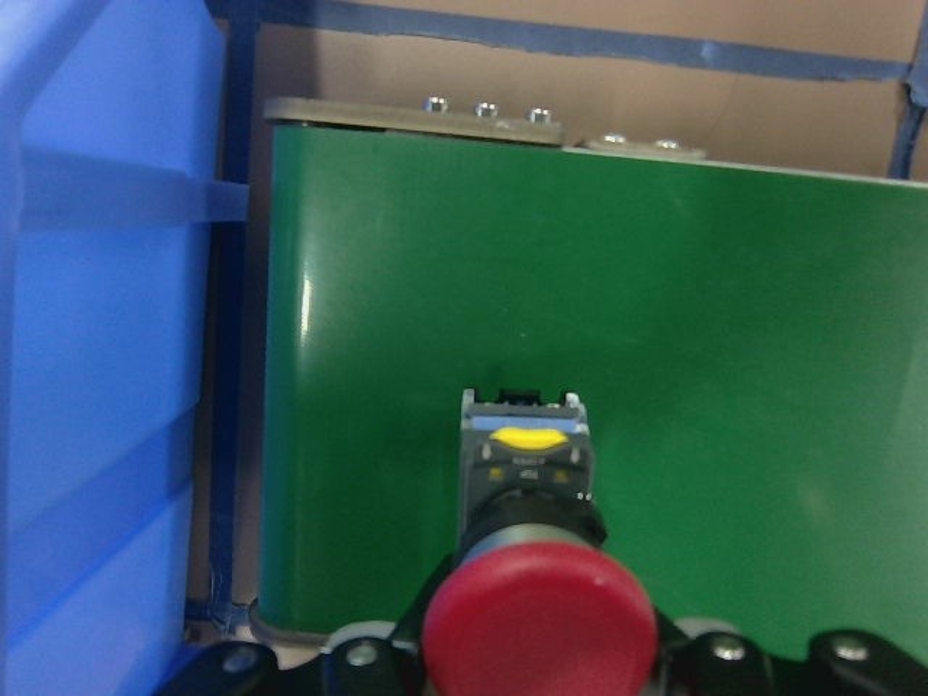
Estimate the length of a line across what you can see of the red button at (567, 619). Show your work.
True span ≈ 3.8 cm
Edge pixels: (427, 619), (654, 619)
Span in pixels = 654 − 427 = 227 px
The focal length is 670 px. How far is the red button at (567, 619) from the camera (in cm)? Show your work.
Depth = focal length × true span / span in pixels = 670 × 3.8 / 227 = 11.2 cm
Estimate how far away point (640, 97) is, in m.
0.244
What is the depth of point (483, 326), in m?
0.188
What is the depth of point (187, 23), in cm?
19.7
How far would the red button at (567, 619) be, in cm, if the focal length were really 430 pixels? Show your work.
Depth = focal length × true span / span in pixels = 430 × 3.8 / 227 = 7.2 cm
